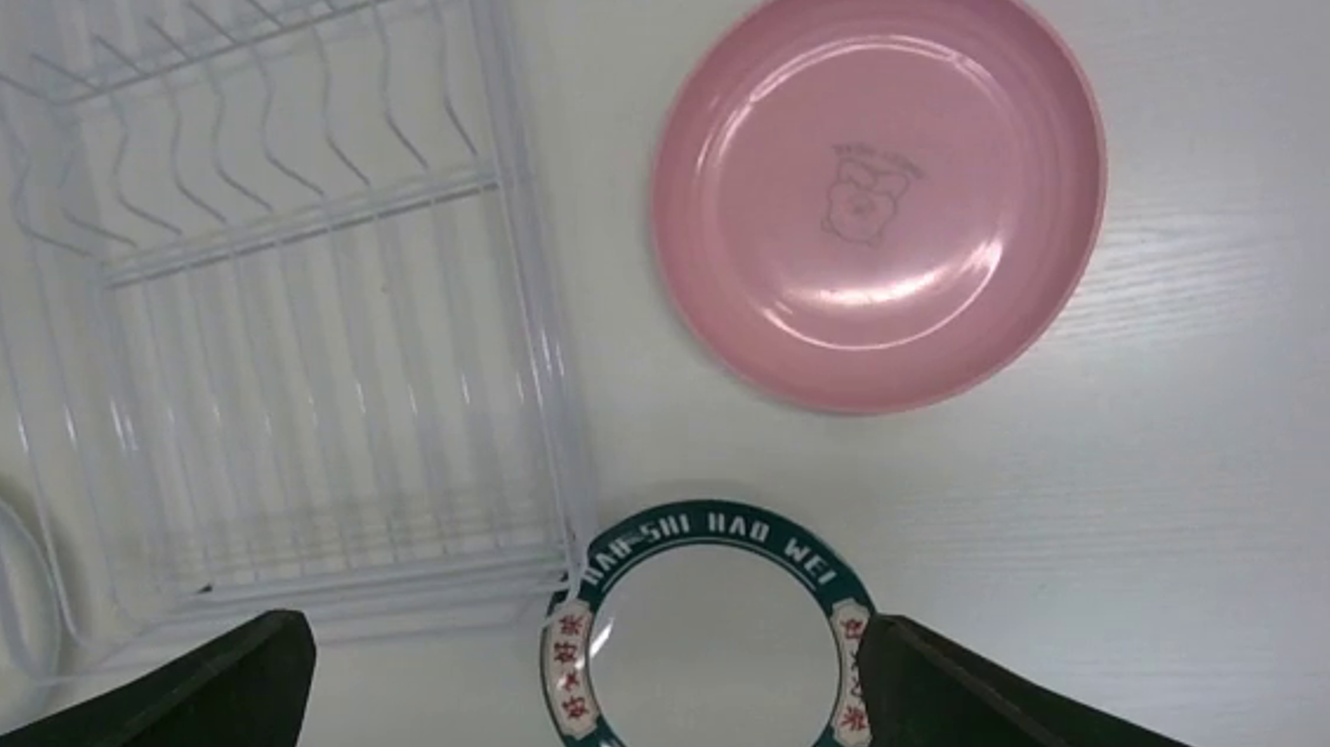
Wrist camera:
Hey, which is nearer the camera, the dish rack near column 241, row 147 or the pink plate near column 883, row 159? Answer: Should be the pink plate.
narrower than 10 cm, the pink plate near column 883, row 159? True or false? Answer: false
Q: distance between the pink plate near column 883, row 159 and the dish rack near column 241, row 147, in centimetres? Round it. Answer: Somewhere around 35 cm.
